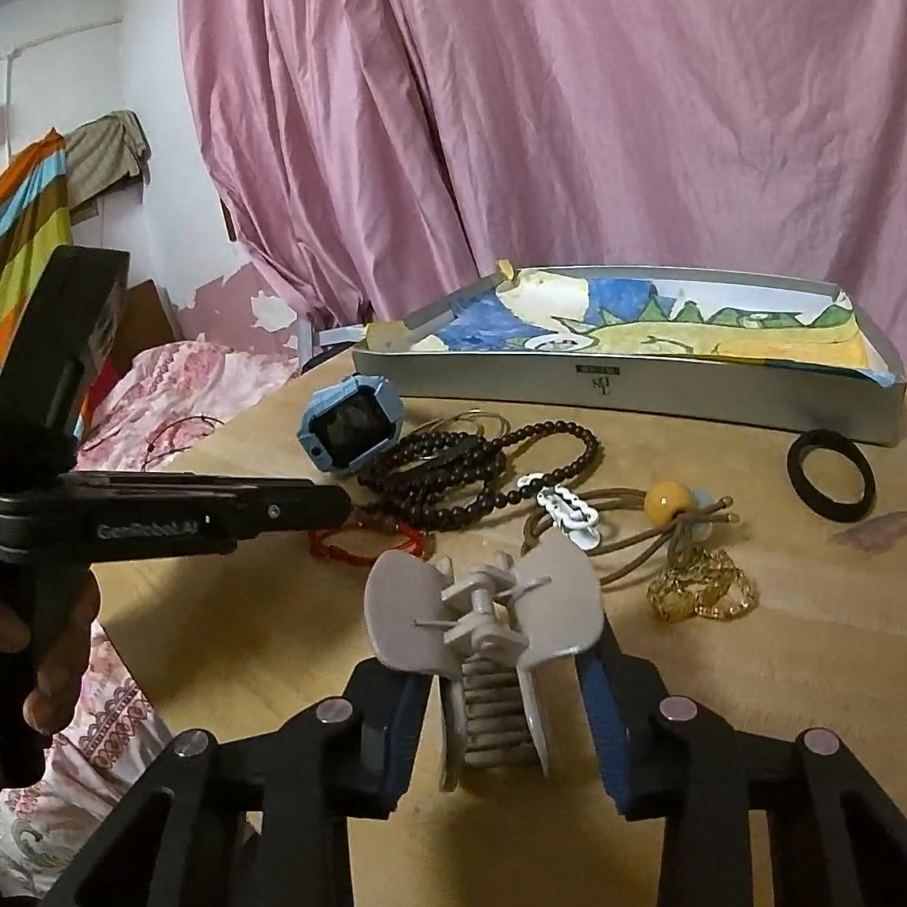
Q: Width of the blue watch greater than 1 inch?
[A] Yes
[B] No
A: A
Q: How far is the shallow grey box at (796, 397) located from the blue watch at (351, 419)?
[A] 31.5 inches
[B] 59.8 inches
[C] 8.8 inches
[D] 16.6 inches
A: C
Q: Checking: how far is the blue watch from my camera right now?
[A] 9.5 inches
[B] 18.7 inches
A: A
